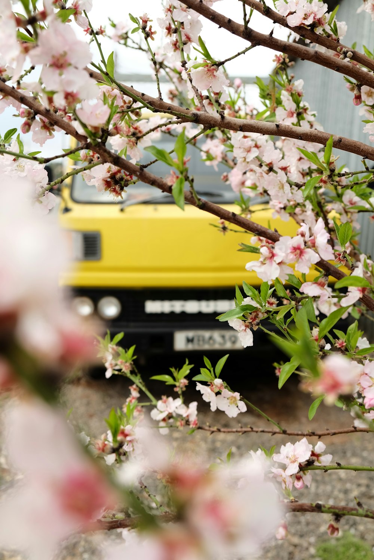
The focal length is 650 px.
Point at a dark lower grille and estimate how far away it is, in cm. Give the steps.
Pixel: (167, 304)
Opposite edges: (75, 293), (233, 305)
Size in the image = √((233 - 75)² + (305 - 293)²) = 158 px
Real size ≈ 92.2 cm
Depth = focal length · real size / size in the image = 650 · 92.2 / 158 = 379.3 cm
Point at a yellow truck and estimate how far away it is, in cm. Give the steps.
Pixel: (159, 261)
Opposite edges: (59, 215), (232, 294)
Size in the image = √((232 - 59)² + (294 - 215)²) = 190 px
Real size ≈ 108.7 cm
Depth = focal length · real size / size in the image = 650 · 108.7 / 190 = 371.9 cm
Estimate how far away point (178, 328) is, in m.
3.747
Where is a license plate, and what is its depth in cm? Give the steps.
Pixel: (206, 340)
Opposite edges: (174, 340), (239, 340)
Size in the image = 239 - 174 = 65 px
Real size ≈ 37.3 cm
Depth = focal length · real size / size in the image = 650 · 37.3 / 65 = 373.0 cm
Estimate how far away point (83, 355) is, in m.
1.370
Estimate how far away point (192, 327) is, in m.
3.747
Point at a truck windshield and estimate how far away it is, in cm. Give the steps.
Pixel: (161, 170)
Opposite edges: (71, 191), (229, 170)
Size in the image = √((229 - 71)² + (191 - 170)²) = 159 px
Real size ≈ 99.5 cm
Depth = focal length · real size / size in the image = 650 · 99.5 / 159 = 406.8 cm
